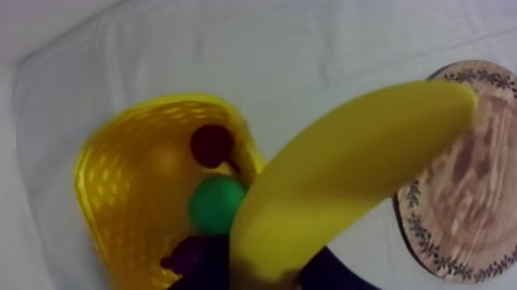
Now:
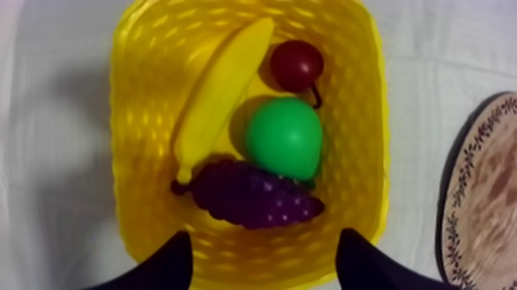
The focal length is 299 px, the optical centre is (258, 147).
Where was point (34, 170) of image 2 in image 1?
[76, 268]
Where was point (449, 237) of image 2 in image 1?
[417, 235]
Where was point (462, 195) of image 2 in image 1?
[418, 193]
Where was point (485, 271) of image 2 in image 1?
[476, 248]
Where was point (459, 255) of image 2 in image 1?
[436, 246]
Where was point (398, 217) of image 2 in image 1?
[356, 232]
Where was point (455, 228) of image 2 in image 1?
[421, 225]
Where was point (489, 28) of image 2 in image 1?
[399, 17]
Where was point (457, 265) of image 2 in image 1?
[437, 256]
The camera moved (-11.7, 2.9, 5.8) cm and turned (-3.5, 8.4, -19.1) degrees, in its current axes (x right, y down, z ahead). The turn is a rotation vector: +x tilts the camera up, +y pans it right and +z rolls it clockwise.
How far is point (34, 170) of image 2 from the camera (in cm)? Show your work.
Same point in image 1: (76, 268)
Lens distortion: too large to triangulate
Estimated depth ≈ 27.7 cm
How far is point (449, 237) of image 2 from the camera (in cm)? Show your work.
Same point in image 1: (417, 235)
Lens distortion: too large to triangulate
Estimated depth ≈ 27.8 cm
